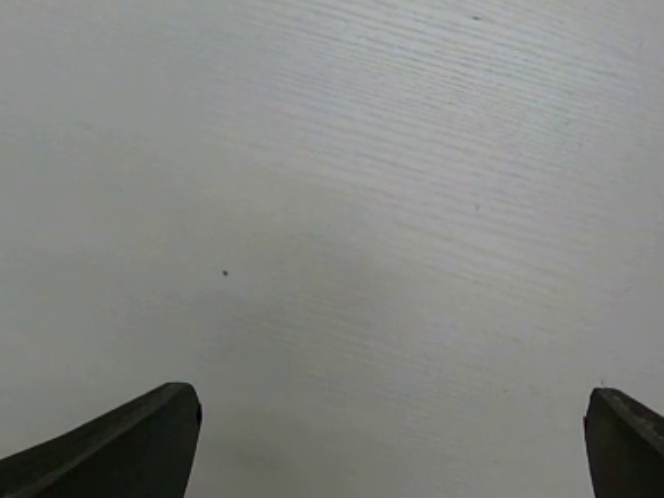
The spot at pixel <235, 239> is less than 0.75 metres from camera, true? Yep
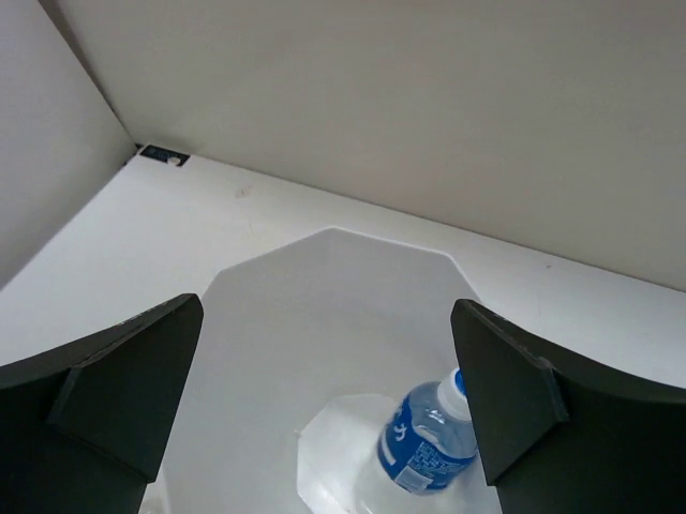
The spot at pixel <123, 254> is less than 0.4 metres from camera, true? Nope
